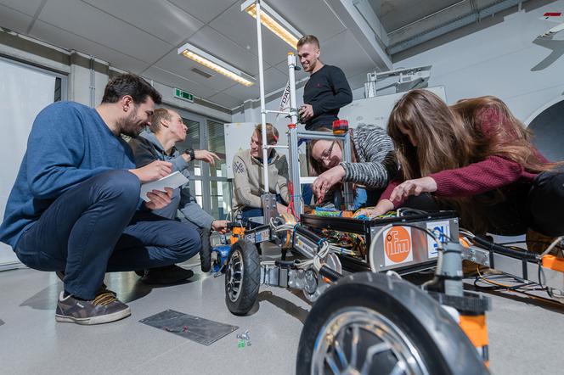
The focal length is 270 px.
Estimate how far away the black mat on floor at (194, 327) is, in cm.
89.0
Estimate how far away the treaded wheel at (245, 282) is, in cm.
91.4
